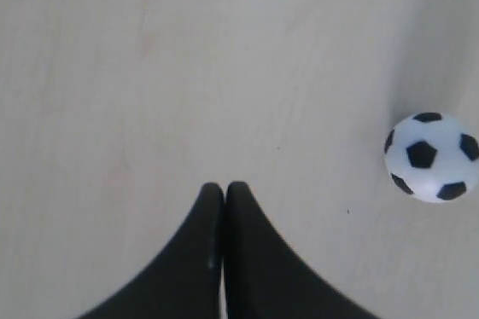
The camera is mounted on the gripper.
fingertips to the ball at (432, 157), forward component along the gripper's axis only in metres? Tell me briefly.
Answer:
0.036 m ahead.
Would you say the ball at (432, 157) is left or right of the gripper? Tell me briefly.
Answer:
Confirmed: right.
